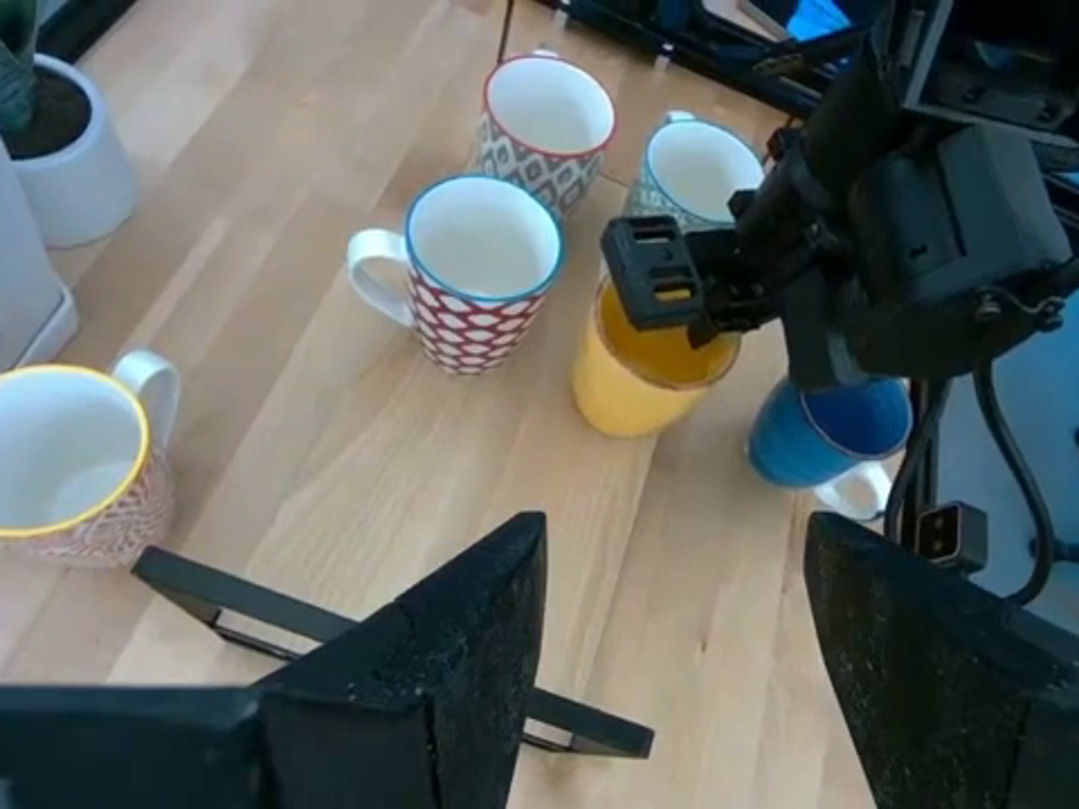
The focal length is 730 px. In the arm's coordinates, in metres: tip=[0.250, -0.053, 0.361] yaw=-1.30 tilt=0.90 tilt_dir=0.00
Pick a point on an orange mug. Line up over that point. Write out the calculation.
Orange mug: at (641, 369)
Spot straight below the gripper: (422, 745)
Offset right in the picture ≈ 0.093 m
Offset up in the picture ≈ 0.198 m
Picture right, in the arm's axes = (cos(yaw), sin(yaw)) = (cos(-1.30), sin(-1.30)) = (0.267, -0.964)
Picture up, in the arm's axes = (-sin(yaw), cos(yaw)) = (0.964, 0.267)
Move = offset right * picture right + offset up * picture up = 0.093 * (0.267, -0.964) + 0.198 * (0.964, 0.267) = (0.216, -0.037) m
Goal = tip + move = (0.250, -0.053) + (0.216, -0.037) = (0.466, -0.090) m
Distance to move = sqrt(0.216^2 + (-0.037)^2) = 0.219 m
Lined up to begin with (within 0.02 m)? 0.219 >= 0.02, so no
